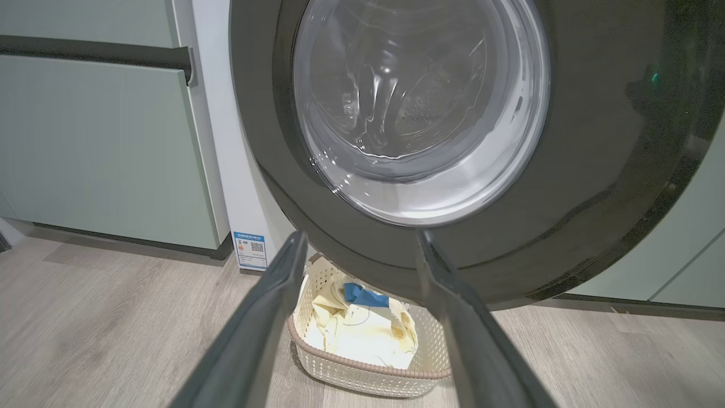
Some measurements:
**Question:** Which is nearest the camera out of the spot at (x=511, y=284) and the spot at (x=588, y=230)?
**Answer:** the spot at (x=588, y=230)

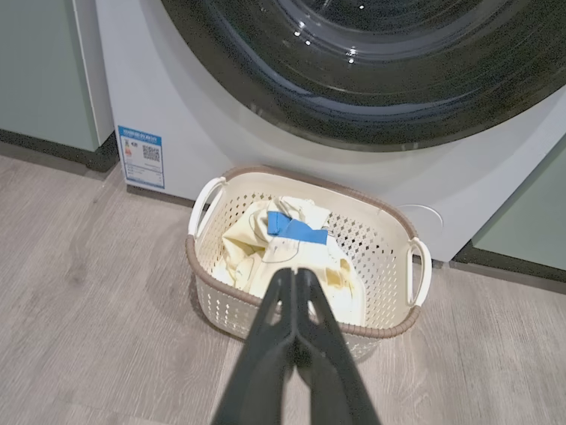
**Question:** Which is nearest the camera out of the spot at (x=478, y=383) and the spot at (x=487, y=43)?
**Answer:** the spot at (x=487, y=43)

